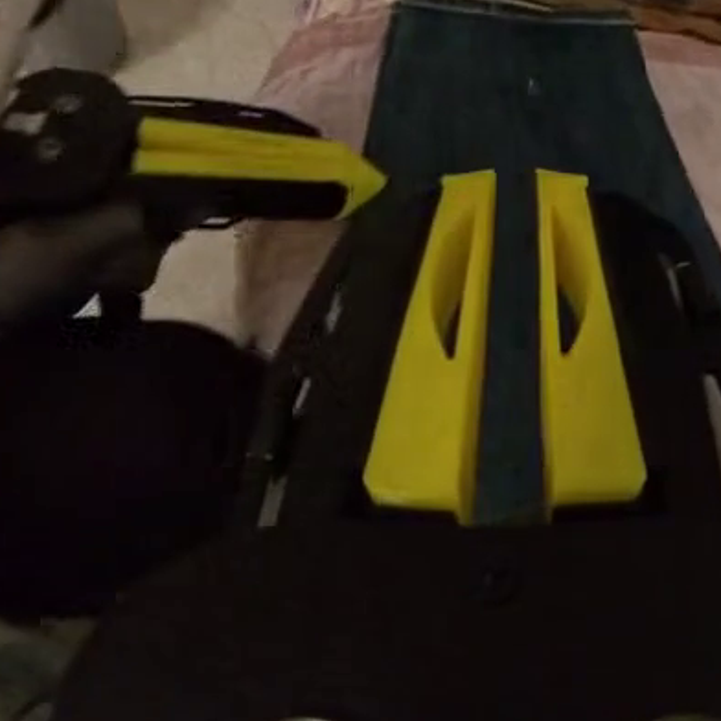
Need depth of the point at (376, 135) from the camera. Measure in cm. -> approximately 41.7 centimeters
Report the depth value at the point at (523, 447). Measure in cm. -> approximately 34.0 centimeters
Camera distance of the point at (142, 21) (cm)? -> approximately 139.9 centimeters
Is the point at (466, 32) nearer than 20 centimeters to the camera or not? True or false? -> false
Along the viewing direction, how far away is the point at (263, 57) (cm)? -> approximately 133.9 centimeters
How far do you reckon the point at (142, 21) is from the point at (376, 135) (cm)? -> approximately 148.7 centimeters
